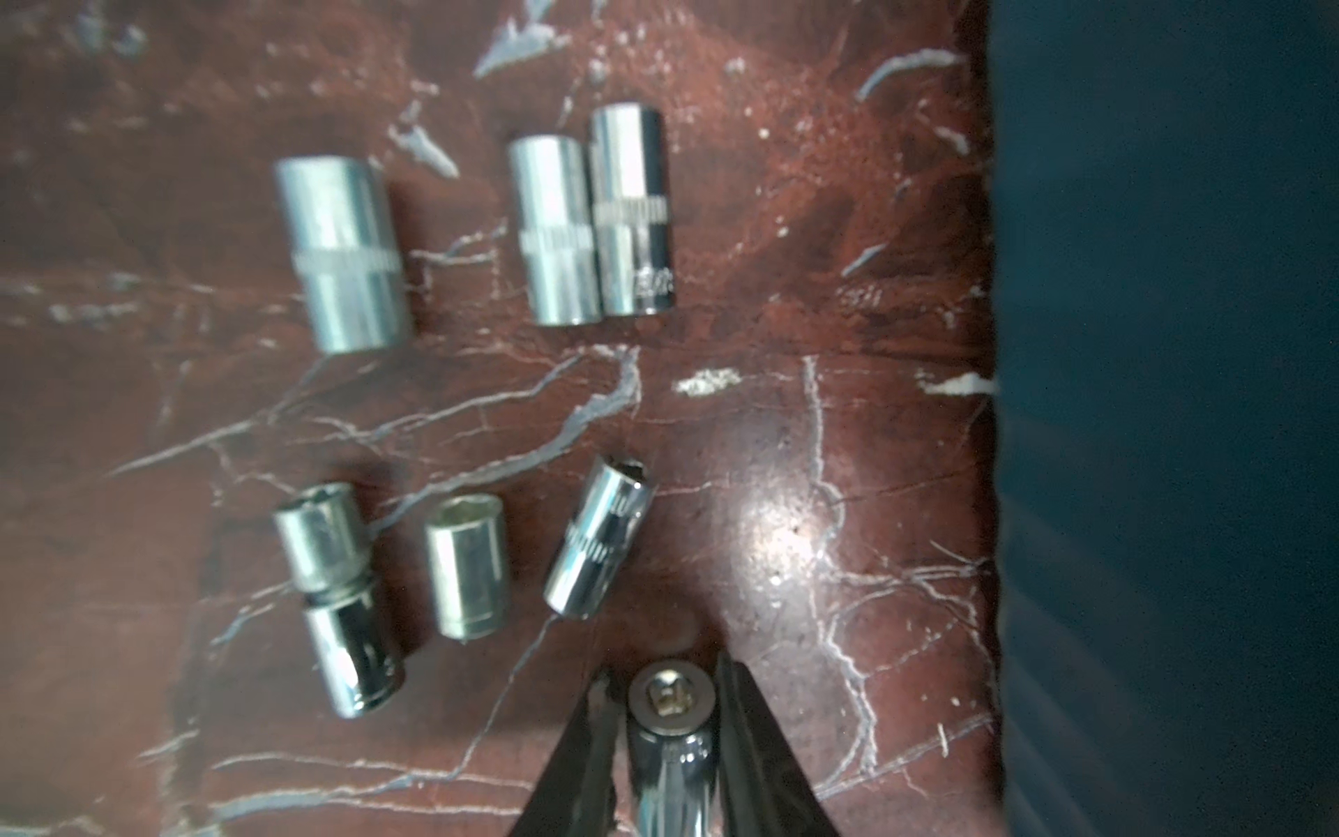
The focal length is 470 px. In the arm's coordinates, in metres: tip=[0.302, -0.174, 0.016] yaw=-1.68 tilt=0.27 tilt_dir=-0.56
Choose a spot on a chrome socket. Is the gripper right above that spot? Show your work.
Chrome socket: pixel (664, 702)
Where the gripper would land: (669, 682)
Gap right in the picture ≈ -0.001 m
Gap up in the picture ≈ 0.000 m
Picture right, in the arm's axes = (cos(yaw), sin(yaw)) = (cos(-1.68), sin(-1.68)) = (-0.109, -0.994)
Picture up, in the arm's axes = (-sin(yaw), cos(yaw)) = (0.994, -0.109)
Move = gap right × picture right + gap up × picture up = -0.001 × (-0.109, -0.994) + 0.000 × (0.994, -0.109) = (0.000, 0.001) m
Target = tip + move = (0.302, -0.174) + (0.000, 0.001) = (0.302, -0.173) m
Length of the move = √(0.000² + 0.001²) = 0.001 m
Lined up (within 0.02 m)? 0.001 < 0.02, so yes
